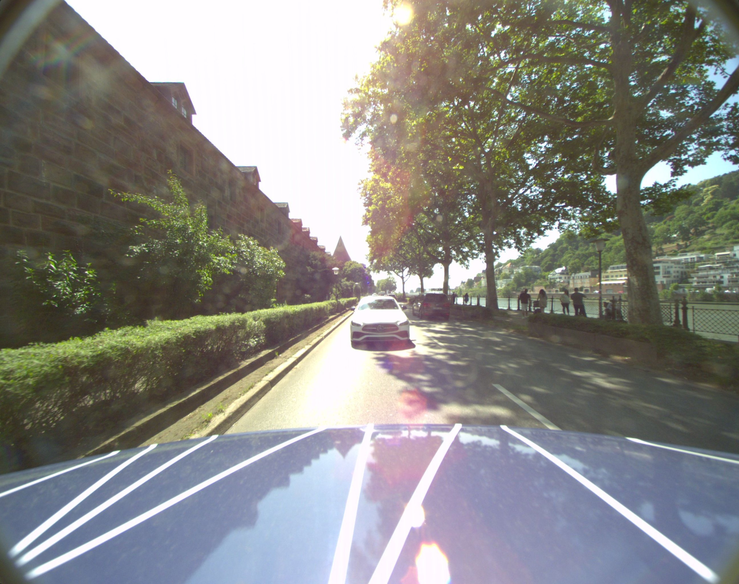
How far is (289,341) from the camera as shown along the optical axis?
756 centimetres

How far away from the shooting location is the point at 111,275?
7.38m

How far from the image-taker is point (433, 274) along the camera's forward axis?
238ft

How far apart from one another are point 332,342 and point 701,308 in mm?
11521

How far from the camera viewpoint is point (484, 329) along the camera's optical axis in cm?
1223

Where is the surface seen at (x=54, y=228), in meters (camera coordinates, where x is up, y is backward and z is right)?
(1.65, -6.48, -7.92)

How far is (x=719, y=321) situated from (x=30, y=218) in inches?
723

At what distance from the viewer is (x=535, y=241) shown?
28916 mm

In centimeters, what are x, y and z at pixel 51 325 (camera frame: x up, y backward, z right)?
(-64, -544, -671)

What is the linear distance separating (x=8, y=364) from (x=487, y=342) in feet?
37.3

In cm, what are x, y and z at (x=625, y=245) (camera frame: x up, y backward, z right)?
(153, -802, 786)

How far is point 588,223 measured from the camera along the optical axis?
17.4m

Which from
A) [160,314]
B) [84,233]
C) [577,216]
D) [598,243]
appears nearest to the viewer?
[84,233]

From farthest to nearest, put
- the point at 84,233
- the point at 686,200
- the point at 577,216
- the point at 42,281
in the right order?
the point at 577,216 > the point at 686,200 > the point at 84,233 > the point at 42,281

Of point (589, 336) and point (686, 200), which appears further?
point (686, 200)

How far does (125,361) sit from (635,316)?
1154 centimetres

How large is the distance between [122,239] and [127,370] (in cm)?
660

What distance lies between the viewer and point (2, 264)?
16.1ft

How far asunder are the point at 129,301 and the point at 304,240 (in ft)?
78.8

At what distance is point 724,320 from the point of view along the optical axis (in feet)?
24.5

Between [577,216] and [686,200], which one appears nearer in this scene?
[686,200]

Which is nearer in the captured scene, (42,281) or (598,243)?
(42,281)

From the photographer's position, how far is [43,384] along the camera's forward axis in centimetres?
197
